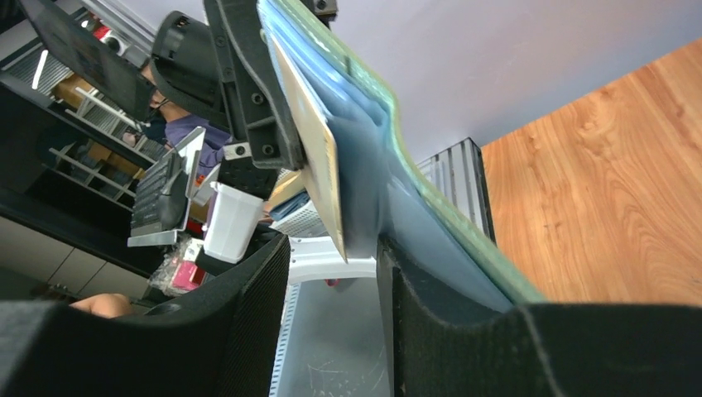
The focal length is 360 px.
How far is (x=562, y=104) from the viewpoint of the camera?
0.616 meters

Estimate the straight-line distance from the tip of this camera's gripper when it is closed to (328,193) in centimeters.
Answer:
2.7

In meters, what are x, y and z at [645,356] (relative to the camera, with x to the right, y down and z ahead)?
(0.026, 0.014, 0.031)

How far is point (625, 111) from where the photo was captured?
49.3 cm

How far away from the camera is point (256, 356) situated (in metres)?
0.092

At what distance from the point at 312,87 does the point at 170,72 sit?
21.3cm

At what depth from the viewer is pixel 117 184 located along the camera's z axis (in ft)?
14.083

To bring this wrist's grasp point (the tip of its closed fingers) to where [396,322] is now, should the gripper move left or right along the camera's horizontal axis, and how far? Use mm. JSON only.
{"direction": "right", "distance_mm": 18}

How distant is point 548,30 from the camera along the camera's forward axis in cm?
53.1

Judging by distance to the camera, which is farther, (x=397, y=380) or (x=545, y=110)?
(x=545, y=110)

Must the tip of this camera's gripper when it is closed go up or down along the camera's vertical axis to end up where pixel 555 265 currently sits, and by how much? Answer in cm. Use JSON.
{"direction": "down", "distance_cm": 6.9}

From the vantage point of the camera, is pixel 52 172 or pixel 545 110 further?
pixel 52 172

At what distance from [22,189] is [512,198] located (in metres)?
4.656

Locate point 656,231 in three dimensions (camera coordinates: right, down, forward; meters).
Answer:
(0.341, 0.039, 0.389)

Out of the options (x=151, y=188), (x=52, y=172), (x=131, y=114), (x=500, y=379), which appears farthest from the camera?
(x=52, y=172)

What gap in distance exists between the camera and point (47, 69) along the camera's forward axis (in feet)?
12.097

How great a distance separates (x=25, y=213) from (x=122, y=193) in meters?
1.173

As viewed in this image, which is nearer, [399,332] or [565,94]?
[399,332]

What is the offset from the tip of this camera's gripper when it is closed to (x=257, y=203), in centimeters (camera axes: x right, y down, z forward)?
(-9.3, -1.2, 24.2)

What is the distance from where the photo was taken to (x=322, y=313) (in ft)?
2.387

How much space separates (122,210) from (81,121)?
1108 millimetres

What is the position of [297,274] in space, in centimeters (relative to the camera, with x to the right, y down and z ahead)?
(-7.2, 11.1, 51.0)

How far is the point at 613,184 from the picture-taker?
0.451m

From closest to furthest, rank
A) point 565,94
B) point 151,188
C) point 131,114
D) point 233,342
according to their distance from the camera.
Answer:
1. point 233,342
2. point 565,94
3. point 151,188
4. point 131,114

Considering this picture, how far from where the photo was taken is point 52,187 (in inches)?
148.90

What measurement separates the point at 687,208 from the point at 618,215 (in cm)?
6.0

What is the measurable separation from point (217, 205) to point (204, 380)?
0.359m
